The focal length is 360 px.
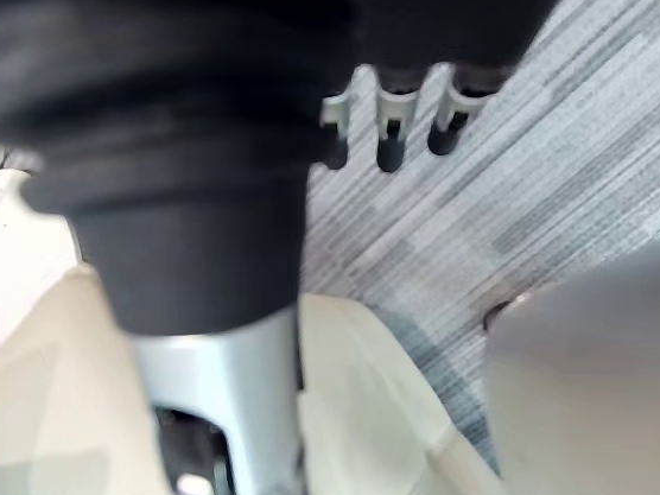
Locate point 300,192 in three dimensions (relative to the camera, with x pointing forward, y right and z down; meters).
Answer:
(0.067, -0.005, -0.010)

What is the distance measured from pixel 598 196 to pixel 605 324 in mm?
487

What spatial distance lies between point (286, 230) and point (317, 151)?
0.016 meters

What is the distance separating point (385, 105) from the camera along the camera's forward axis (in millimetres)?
149

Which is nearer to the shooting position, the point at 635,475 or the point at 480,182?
the point at 635,475

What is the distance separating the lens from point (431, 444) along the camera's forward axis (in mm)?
361

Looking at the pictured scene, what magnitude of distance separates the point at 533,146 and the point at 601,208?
132mm

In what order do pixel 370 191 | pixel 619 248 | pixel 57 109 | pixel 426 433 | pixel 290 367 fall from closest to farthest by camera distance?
pixel 57 109 → pixel 290 367 → pixel 426 433 → pixel 619 248 → pixel 370 191

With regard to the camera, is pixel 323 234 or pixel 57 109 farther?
pixel 323 234

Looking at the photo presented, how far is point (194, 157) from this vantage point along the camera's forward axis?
5.4 cm

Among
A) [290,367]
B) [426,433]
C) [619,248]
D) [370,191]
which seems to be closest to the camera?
[290,367]

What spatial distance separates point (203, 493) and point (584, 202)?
0.598m

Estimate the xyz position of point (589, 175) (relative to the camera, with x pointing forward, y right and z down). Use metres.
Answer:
(0.511, 0.374, -0.105)

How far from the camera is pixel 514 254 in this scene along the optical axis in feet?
1.753

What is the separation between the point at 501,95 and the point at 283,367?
0.648m

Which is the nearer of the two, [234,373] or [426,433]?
[234,373]

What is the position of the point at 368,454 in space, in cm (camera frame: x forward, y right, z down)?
(27.0, 2.9, 15.6)

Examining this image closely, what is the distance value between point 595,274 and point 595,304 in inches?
0.73

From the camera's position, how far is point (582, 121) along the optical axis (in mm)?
526

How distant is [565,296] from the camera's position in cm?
14.5

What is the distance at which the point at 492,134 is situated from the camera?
579 millimetres

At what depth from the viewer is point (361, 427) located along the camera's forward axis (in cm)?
28.7

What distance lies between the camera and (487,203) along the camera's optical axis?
0.564 metres
